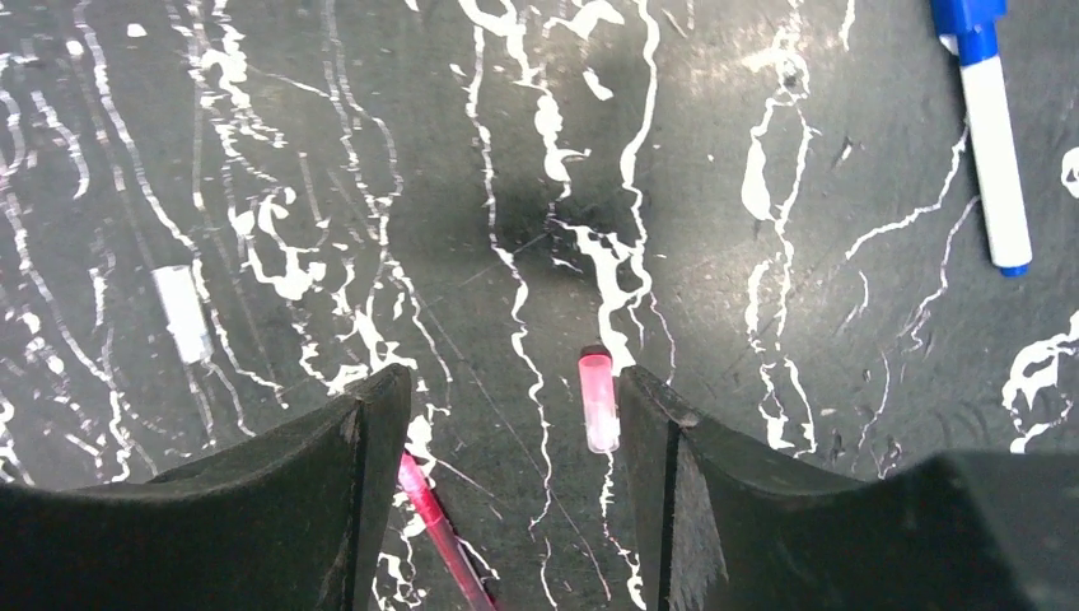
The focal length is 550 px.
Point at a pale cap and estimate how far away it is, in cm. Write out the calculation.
Location: (185, 312)
Edges: (170, 266), (198, 361)
Apparent size = √((198 - 170)² + (361 - 266)²) = 99 px
Actual size ≈ 4.3 cm
Depth = focal length · actual size / apparent size = 550 · 4.3 / 99 = 23.9 cm
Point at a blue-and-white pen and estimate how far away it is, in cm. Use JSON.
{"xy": [994, 147], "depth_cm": 17.0}
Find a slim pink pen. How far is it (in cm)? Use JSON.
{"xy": [435, 525], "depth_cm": 25.2}
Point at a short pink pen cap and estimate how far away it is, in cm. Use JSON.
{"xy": [597, 401], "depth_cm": 22.7}
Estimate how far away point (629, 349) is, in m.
0.217
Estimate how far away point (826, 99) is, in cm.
17.7
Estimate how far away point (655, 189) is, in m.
0.194
